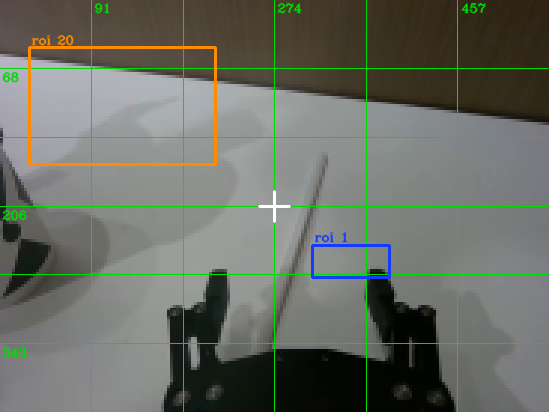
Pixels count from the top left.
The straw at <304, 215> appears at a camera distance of 248 millimeters.
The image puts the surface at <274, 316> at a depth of 195 millimeters.
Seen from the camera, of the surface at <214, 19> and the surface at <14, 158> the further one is the surface at <214, 19>.
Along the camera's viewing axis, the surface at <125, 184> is 272 millimeters out.
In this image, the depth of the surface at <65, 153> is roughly 304 millimeters.
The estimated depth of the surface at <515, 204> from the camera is 255 millimeters.
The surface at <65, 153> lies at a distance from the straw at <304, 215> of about 226 millimeters.
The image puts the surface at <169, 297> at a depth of 202 millimeters.
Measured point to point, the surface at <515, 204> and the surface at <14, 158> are 423 millimeters apart.
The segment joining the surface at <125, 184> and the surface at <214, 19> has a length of 200 millimeters.
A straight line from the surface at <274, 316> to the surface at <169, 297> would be 64 millimeters long.
